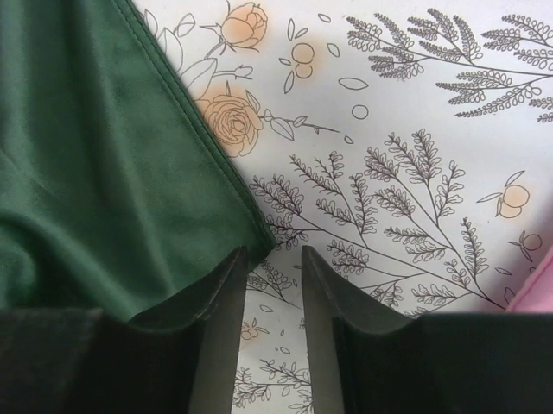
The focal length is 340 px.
Check whether the pink cloth at pixel [534, 297] sits less than 20 centimetres away from the jaw tips. (Y/N)
Y
